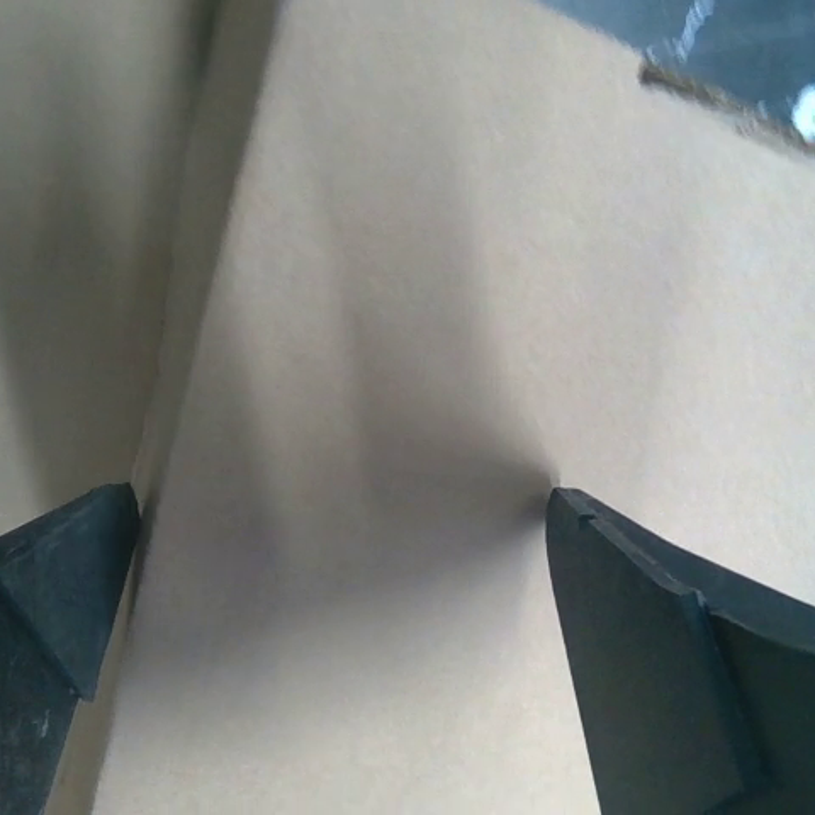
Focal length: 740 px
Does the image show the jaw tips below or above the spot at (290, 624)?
above
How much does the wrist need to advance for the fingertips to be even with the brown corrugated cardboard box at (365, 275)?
about 0.014 m
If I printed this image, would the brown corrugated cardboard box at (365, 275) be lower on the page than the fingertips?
no
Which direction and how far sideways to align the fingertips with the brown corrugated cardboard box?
0.007 m right
